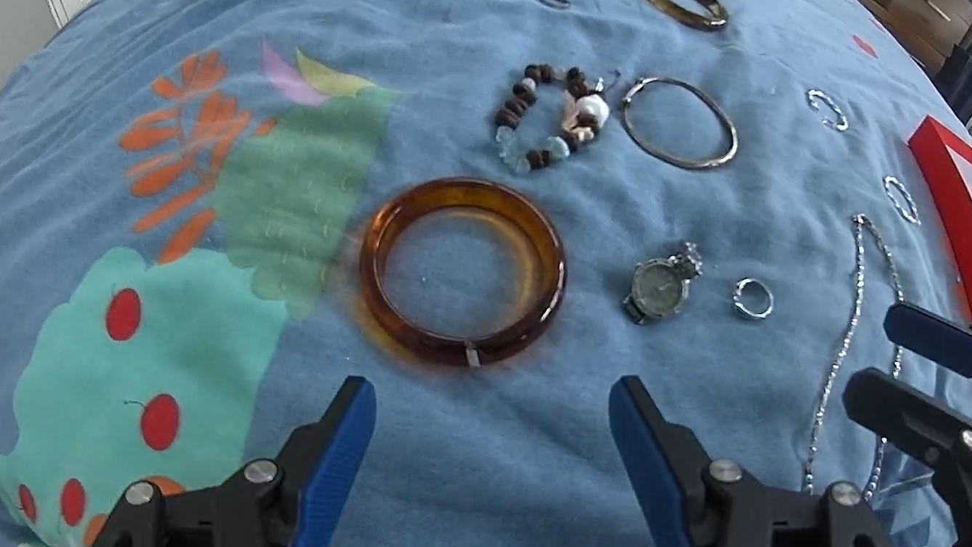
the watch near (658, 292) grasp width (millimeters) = 24
